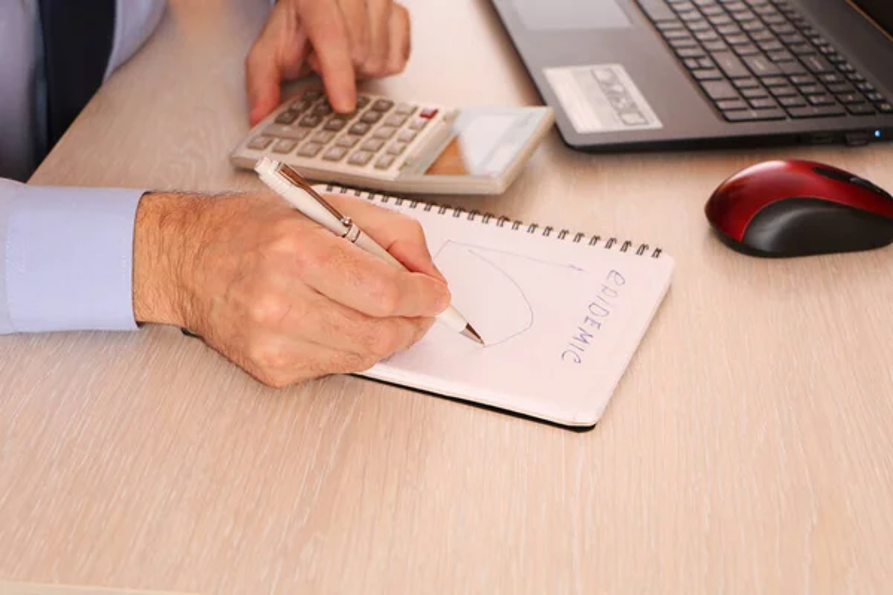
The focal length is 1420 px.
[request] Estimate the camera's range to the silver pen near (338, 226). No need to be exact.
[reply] It's roughly 69 cm from the lens.
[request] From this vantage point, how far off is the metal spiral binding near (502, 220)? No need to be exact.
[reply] Maybe 78 cm.
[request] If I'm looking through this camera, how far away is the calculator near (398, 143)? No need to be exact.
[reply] About 83 cm.
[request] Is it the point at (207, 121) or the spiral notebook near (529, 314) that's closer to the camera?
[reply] Pretty sure it's the spiral notebook near (529, 314).
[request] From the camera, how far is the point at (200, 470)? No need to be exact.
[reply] About 65 cm.
